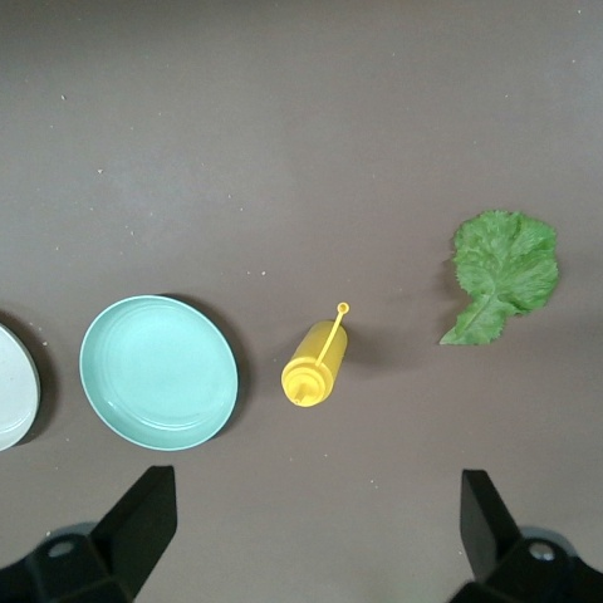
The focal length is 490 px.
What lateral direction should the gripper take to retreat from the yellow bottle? right
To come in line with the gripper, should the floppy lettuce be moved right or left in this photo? left
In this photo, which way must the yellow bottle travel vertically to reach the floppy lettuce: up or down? up
